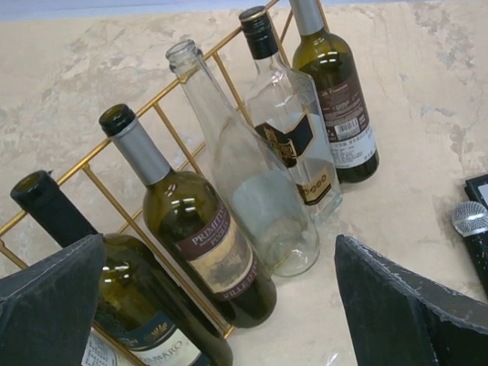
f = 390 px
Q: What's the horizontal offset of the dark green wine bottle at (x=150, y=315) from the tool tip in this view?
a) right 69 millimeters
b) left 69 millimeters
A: b
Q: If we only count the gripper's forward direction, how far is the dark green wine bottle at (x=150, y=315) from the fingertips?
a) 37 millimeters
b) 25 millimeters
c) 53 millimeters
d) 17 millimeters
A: c
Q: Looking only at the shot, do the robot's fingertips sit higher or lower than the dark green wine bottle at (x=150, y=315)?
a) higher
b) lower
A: a
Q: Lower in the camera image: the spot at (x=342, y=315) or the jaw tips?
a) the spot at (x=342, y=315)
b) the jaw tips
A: a
